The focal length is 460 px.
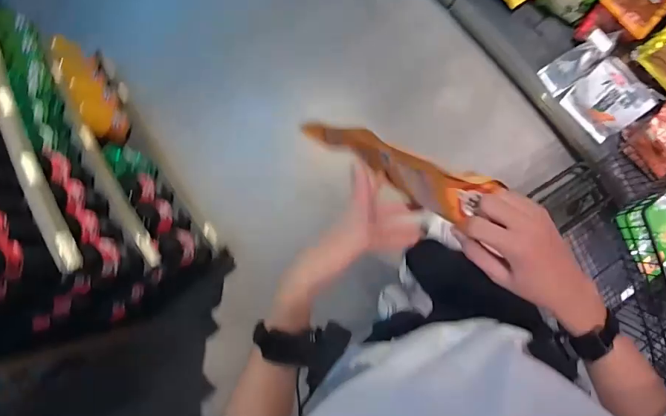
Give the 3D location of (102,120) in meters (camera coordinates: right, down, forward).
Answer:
(-0.744, -0.256, 1.317)

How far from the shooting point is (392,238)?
536mm

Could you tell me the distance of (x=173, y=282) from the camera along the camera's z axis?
140.0 cm

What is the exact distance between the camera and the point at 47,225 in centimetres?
75.9

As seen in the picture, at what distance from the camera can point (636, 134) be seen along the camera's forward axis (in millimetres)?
1222

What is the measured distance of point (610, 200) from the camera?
1369 millimetres

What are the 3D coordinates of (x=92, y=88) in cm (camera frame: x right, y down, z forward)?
(-83.1, -37.9, 137.3)

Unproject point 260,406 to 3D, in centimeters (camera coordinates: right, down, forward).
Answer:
(-7.1, 19.9, 42.0)

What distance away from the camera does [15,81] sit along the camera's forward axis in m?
0.978

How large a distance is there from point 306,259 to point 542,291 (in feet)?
0.743

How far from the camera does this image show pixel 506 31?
1.435 m

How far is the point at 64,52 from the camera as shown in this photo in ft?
4.475

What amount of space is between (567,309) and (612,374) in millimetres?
87

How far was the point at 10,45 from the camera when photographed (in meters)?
1.027
